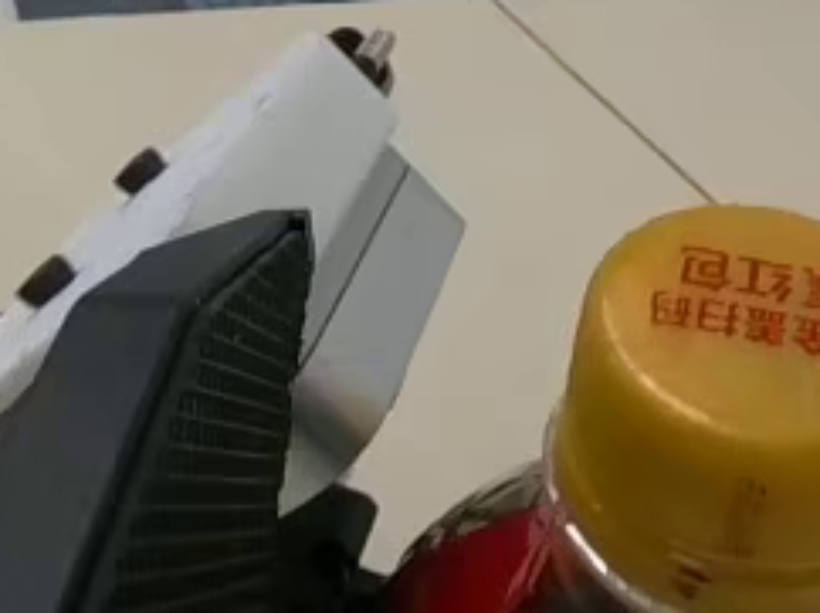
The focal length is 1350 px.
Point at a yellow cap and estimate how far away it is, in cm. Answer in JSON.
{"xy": [764, 401], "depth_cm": 8.6}
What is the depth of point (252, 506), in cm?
8.5
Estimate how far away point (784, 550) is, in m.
0.087
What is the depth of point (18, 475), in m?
0.067
